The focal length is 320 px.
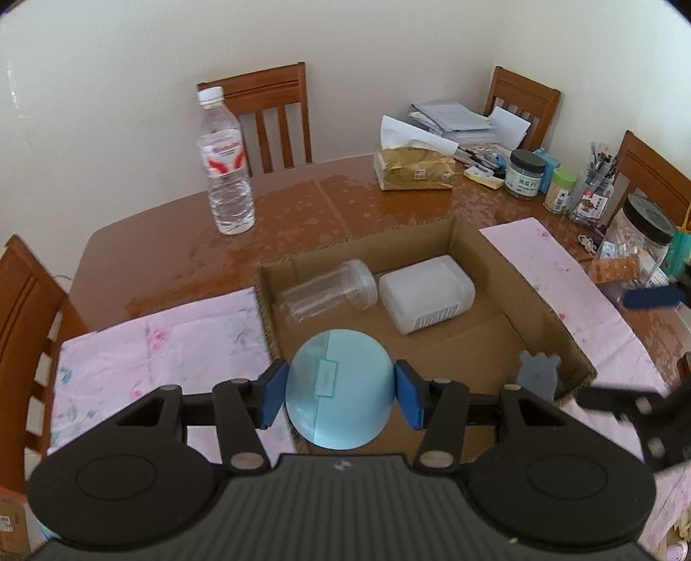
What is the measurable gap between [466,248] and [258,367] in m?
0.28

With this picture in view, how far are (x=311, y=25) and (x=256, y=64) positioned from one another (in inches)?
9.84

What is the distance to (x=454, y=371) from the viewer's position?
0.29 metres

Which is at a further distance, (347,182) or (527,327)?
(347,182)

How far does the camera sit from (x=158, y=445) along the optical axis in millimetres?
58

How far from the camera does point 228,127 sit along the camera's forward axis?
36.5 centimetres

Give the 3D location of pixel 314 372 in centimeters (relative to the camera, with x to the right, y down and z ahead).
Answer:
(-1.1, 3.5, 13.4)

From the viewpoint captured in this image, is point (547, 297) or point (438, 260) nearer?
point (438, 260)

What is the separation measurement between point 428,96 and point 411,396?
4.889 ft

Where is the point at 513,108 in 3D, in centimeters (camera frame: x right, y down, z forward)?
(78.1, -82.4, 113.8)

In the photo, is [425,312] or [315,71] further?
[315,71]

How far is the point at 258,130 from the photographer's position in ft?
3.47

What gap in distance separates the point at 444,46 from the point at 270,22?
74.4 cm

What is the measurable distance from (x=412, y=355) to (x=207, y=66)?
1.15m

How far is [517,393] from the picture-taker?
0.09 m

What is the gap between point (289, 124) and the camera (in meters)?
1.09

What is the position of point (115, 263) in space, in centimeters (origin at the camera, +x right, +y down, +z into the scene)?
(-38.2, -4.5, 44.6)

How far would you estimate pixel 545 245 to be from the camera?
0.44m

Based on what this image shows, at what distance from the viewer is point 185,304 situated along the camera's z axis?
0.37 metres

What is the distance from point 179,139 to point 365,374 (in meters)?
1.23

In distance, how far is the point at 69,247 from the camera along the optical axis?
41.86 inches

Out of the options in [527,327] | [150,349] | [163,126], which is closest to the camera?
[527,327]

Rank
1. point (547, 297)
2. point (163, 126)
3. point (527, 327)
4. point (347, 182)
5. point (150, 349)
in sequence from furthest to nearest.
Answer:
point (163, 126)
point (347, 182)
point (547, 297)
point (150, 349)
point (527, 327)
